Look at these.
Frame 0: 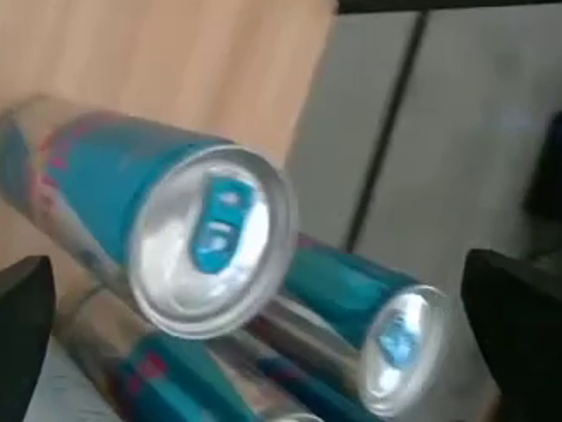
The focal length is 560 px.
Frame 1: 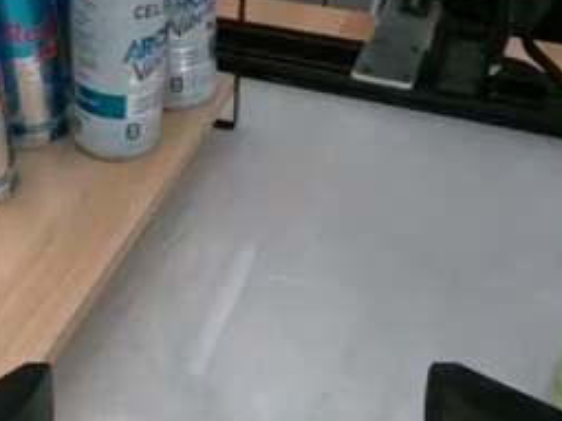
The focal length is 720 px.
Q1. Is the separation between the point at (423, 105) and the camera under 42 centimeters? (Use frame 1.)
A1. nope

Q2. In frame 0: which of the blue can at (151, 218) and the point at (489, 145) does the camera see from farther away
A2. the point at (489, 145)

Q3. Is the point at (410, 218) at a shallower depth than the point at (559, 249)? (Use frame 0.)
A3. yep

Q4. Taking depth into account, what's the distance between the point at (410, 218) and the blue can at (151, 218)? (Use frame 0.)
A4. approximately 200 centimeters

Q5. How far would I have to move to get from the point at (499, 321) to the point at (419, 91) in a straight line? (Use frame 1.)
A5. approximately 24 centimeters

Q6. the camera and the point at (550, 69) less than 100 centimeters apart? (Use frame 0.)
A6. nope

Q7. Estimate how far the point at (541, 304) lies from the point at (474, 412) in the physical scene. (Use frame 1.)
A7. approximately 37 centimeters

